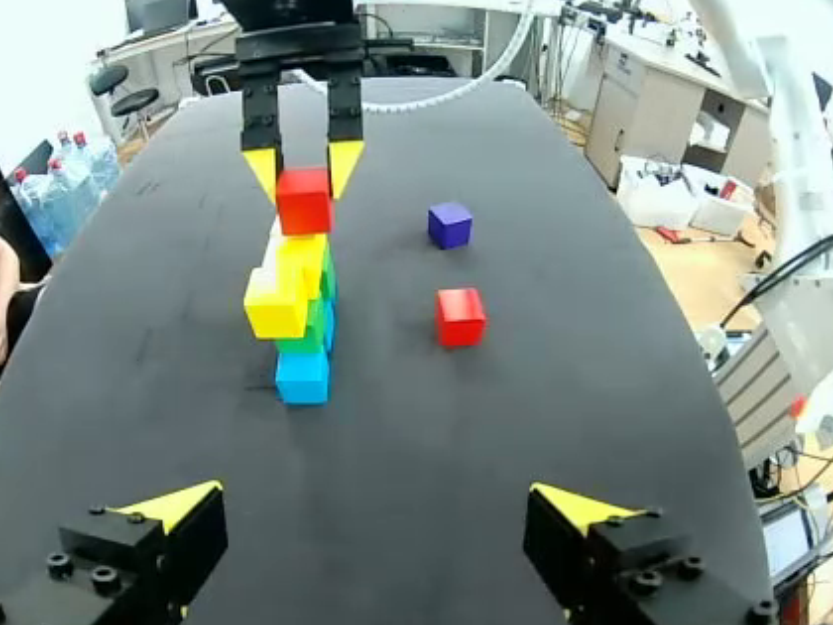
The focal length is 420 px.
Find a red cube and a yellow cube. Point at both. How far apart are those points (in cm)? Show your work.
Red cube: at (459, 308), depth: about 29.5 cm
Yellow cube: at (272, 294), depth: about 23.0 cm
Difference in the image plane: about 11.8 cm
Depth difference = 29.5 - 23.0 = 6.5 cm
Total distance = sqrt(difference in the image plane^2 + depth difference^2) = sqrt(11.8^2 + 6.5^2) = 13.5 cm
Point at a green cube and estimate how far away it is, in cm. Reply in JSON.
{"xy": [312, 338], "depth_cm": 26.3}
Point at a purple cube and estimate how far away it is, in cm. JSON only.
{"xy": [449, 219], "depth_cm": 36.0}
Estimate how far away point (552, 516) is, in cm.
8.6
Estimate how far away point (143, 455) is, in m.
0.261
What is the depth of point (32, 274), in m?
1.483
